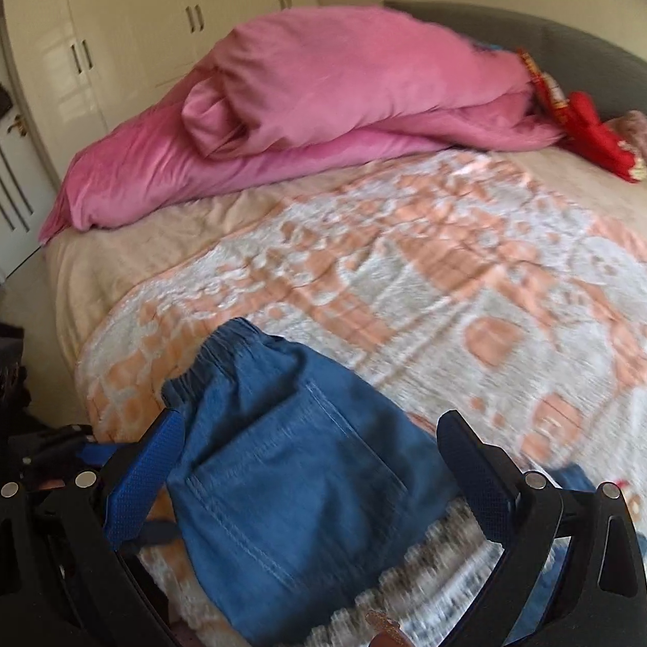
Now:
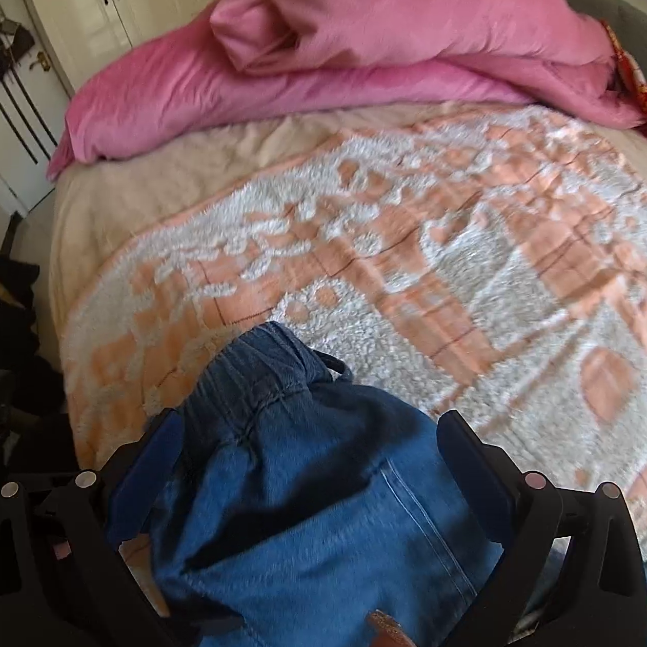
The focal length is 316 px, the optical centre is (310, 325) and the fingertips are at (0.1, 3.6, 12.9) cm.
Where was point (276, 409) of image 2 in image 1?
[244, 351]
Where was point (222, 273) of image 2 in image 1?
[205, 305]
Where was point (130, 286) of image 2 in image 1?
[138, 319]
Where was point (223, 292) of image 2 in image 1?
[207, 316]
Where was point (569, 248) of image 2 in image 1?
[452, 256]
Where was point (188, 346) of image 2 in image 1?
[185, 351]
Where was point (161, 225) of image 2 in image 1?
[155, 278]
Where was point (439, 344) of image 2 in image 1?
[351, 331]
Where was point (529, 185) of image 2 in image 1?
[427, 218]
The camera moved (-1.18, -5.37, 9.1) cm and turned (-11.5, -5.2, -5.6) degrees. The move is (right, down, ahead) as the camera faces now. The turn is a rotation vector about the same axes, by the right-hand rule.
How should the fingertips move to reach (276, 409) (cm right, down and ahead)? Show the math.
Match in image 1: (244, 351)
Lens distortion: small
With the camera's turn undone = (244, 351) rotated by (11.5, 5.2, 5.6) degrees = (274, 282)
Shift in y = 282 - 409 = -127 px
Pixels from centre = 282 - 325 = -43 px
Depth = (focal length * move down - pixels from centre * move ahead) / shift = (316 * (-5.37) - (-43) * 9.1) / (-127) = (-1696.92 - (-391.3)) / (-127) = -1305.62 / (-127) = 10.3 cm
Right of the camera = (x - centre x) * depth / focal length = (276 - 310) * 10.3 / 316 = -1.1 cm
Down from the camera = (y - centre y) * depth / focal length = (409 - 325) * 10.3 / 316 = 2.7 cm
Offset = (right, down, depth) - fingertips = (-1.1, 2.7, 10.3) - (0.1, 3.6, 12.9) = (-1.2, -0.9, -2.6) cm
Between the fingers? maybe
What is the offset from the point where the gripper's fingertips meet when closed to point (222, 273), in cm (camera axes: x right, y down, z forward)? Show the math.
Match in image 1: (205, 305)
Lens distortion: small
With the camera's turn undone = (205, 305) rotated by (11.5, 5.2, 5.6) degrees = (238, 232)
Shift in y = 232 - 273 = -41 px
Pixels from centre = 232 - 325 = -93 px
Depth = (focal length * move down - pixels from centre * move ahead) / shift = (316 * (-5.37) - (-93) * 9.1) / (-41) = (-1696.92 - (-846.3)) / (-41) = -850.62 / (-41) = 20.7 cm
Right of the camera ~ -6.0 cm
Down from the camera ~ -3.6 cm
Offset = (right, down, depth) - fingertips = (-6.0, -3.6, 20.7) - (0.1, 3.6, 12.9) = (-6.1, -7.2, 7.8) cm
Between the fingers? no
